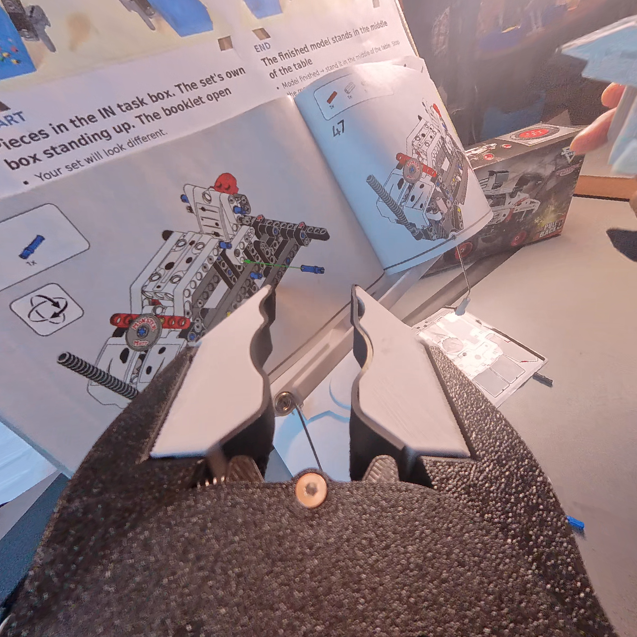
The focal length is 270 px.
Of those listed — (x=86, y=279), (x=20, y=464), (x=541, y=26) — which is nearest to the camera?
(x=86, y=279)

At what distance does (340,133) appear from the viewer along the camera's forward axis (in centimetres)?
16.0

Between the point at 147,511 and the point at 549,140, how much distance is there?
0.508 metres

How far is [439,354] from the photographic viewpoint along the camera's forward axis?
92mm

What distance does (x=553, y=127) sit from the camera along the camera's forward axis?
1.216 ft

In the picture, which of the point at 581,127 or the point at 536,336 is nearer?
the point at 536,336

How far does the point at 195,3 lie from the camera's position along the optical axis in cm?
13.6

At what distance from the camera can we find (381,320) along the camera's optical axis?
0.355 feet

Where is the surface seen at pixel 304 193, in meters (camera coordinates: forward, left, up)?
(0.158, 0.008, 0.073)

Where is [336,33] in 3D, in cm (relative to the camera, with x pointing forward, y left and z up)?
(17.5, -1.1, 18.4)

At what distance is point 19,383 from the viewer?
103mm

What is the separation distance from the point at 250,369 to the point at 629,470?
1.007 feet

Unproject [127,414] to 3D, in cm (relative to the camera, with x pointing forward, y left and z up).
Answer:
(7.0, 4.9, -2.5)

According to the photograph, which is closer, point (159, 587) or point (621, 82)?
point (159, 587)

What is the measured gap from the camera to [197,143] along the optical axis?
0.133 meters

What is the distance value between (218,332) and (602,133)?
0.881 feet

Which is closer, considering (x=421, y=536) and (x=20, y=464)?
(x=421, y=536)

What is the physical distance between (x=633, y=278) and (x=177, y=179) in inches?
19.47

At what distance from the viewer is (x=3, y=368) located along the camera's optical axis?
0.330 feet

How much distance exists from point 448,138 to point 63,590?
0.905 feet

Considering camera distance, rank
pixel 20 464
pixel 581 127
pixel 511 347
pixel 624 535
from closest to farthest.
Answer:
pixel 624 535 < pixel 511 347 < pixel 581 127 < pixel 20 464

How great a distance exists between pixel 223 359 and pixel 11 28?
6.01 inches

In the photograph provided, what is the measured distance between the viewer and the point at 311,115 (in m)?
0.156
